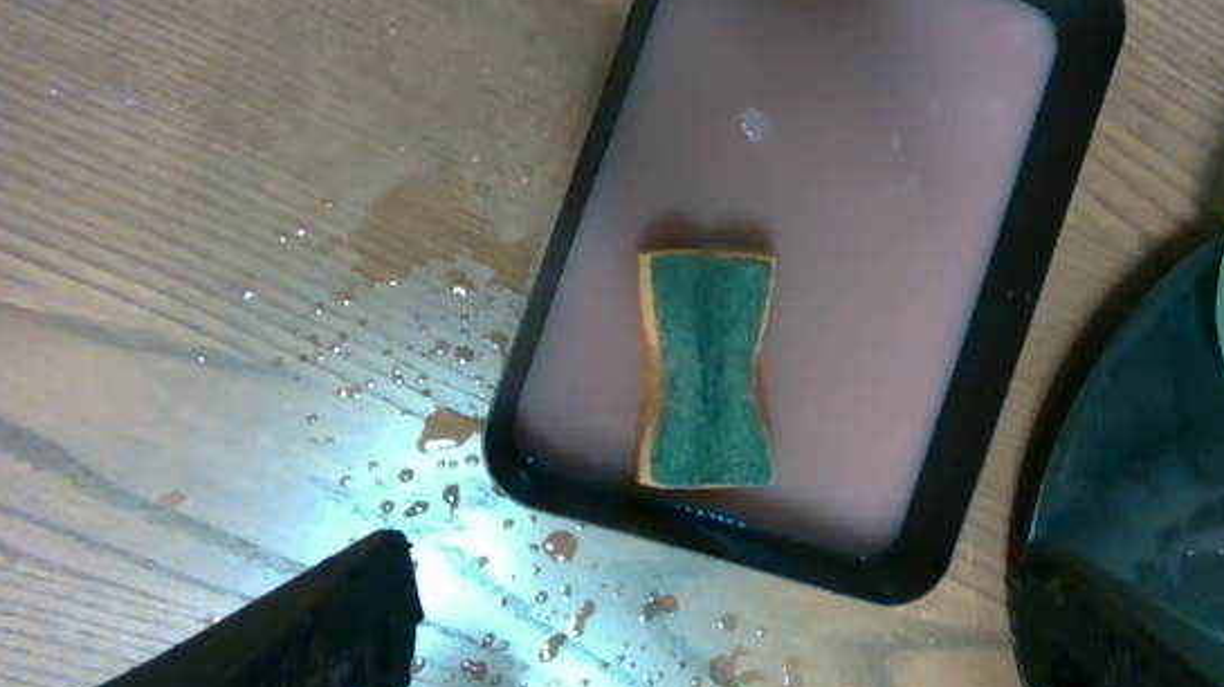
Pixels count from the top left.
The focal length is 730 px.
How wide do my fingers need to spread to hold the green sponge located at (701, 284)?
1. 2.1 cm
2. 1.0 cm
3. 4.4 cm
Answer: 3.
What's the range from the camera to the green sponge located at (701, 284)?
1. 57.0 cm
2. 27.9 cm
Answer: 2.
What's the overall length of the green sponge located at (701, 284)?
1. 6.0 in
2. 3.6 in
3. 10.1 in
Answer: 2.
